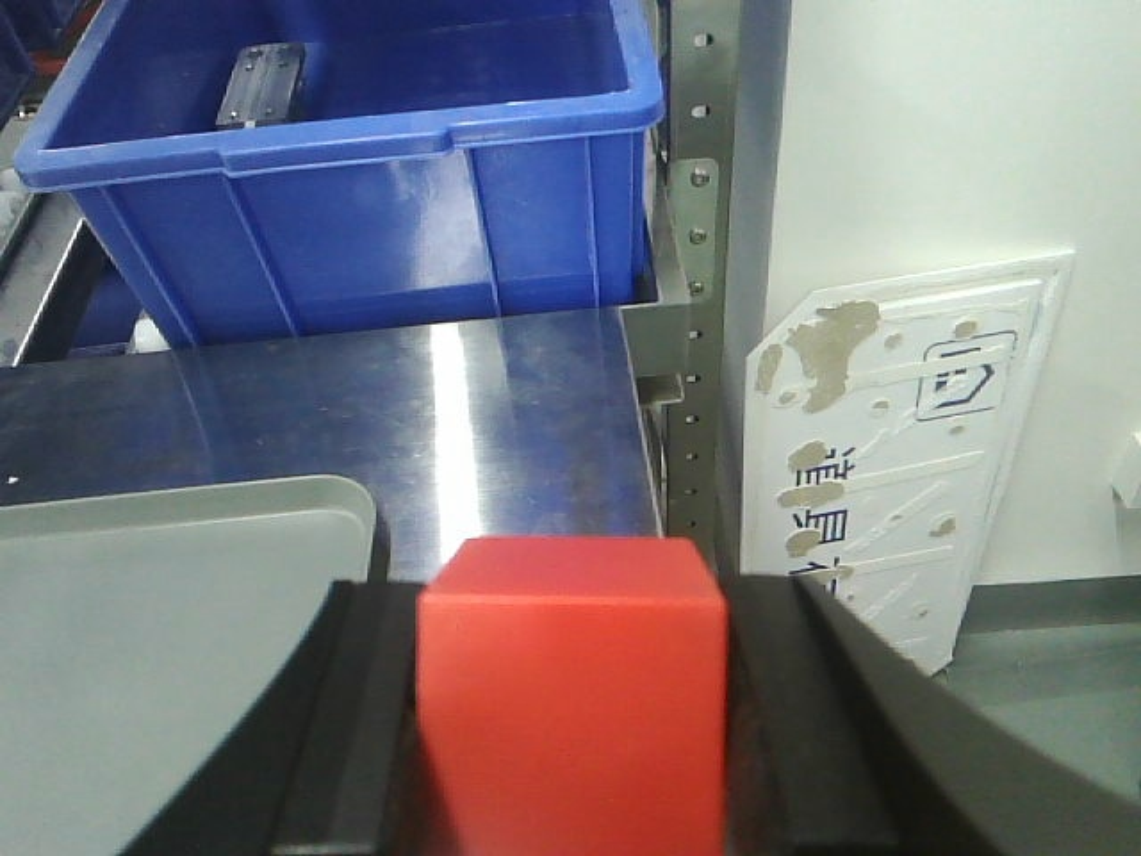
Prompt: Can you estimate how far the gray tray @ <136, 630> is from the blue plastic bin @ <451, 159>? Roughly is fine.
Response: Looks like 28 cm.

